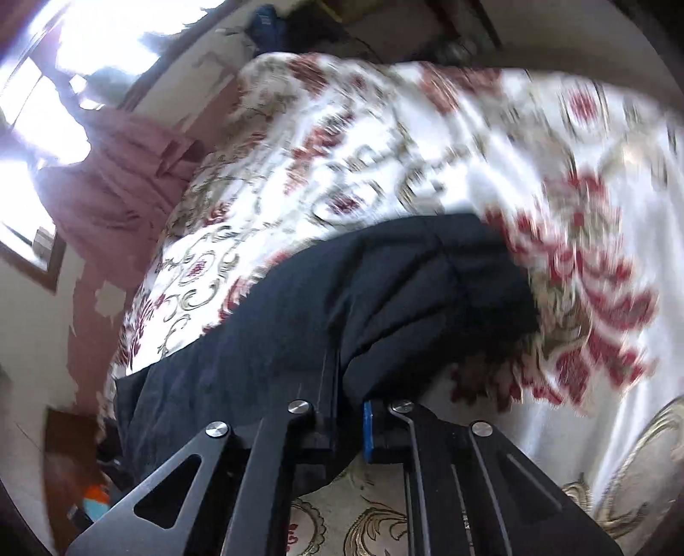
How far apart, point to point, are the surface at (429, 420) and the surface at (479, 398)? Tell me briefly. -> About 5.6 cm.
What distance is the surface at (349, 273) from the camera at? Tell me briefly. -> Roughly 11.5 cm from the viewpoint.
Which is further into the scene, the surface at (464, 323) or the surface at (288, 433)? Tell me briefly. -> the surface at (464, 323)
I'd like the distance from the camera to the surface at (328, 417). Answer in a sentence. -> I'd say 7.4 cm.
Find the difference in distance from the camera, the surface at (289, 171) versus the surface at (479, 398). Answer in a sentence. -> It's 31.5 cm deeper.
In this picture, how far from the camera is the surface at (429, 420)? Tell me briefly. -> Close to 7.0 cm.
